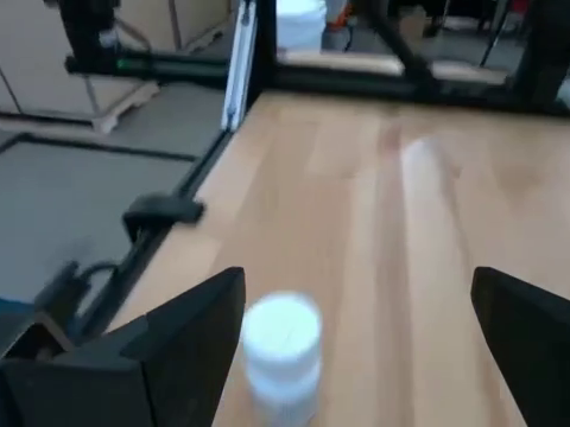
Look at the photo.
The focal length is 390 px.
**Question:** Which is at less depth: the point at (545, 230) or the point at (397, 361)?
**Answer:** The point at (397, 361).

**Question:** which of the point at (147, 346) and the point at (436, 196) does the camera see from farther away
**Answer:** The point at (436, 196).

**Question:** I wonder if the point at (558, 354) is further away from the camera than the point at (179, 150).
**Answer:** No.

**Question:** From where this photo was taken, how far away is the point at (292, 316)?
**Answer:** ~16.4 centimeters.

